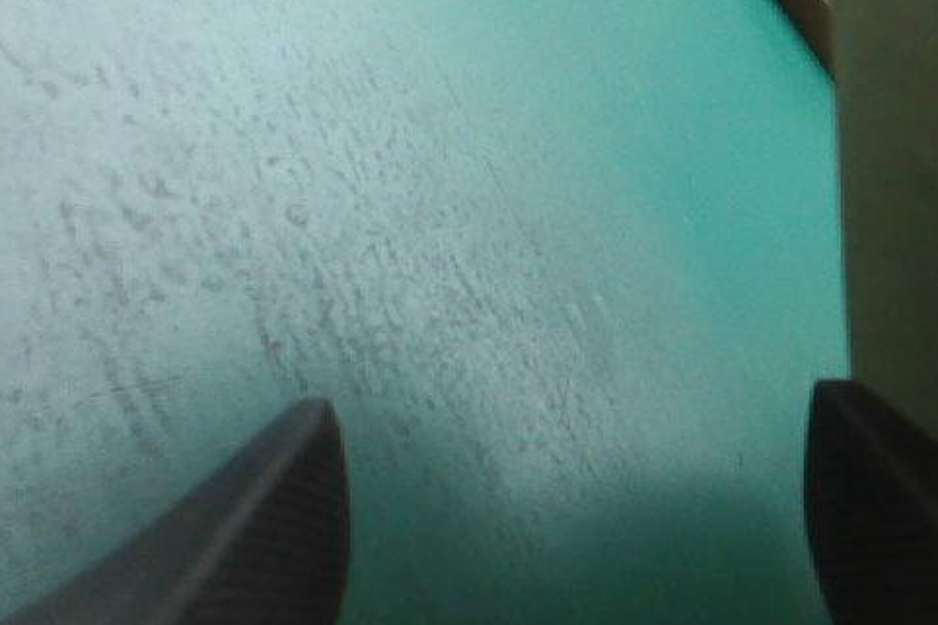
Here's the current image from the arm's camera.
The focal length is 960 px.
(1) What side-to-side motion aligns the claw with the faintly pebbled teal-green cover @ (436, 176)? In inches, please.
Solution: Left: 2.2 in
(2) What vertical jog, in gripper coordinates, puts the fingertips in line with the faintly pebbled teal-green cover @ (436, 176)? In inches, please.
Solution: Down: 2.6 in
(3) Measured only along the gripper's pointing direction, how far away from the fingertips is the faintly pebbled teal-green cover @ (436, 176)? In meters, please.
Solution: Approx. 0.304 m
